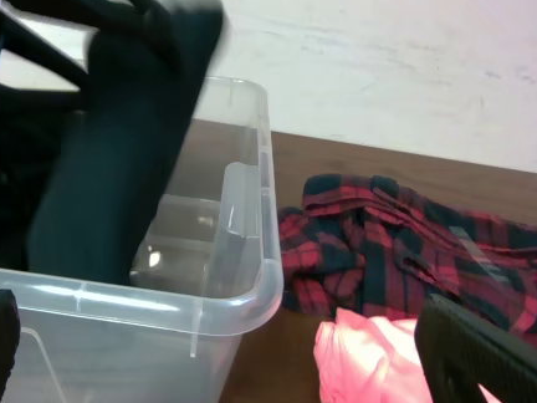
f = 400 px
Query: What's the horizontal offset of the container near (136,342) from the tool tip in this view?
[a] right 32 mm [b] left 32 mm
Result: [b]
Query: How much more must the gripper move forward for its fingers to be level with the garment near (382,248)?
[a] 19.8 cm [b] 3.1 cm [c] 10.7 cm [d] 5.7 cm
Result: [a]
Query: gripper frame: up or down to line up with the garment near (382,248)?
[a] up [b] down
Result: [b]
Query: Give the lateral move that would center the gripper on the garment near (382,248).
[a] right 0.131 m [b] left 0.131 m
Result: [a]
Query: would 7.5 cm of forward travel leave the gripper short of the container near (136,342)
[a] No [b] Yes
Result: [a]
